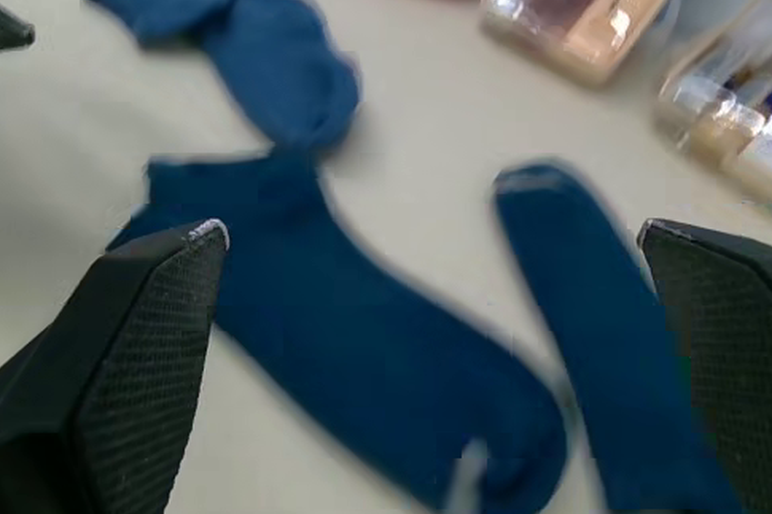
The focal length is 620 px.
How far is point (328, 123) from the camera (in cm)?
31.3
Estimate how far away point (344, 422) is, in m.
0.212
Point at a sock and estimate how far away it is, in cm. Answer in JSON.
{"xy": [425, 397], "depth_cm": 22.1}
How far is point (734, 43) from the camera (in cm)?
44.4
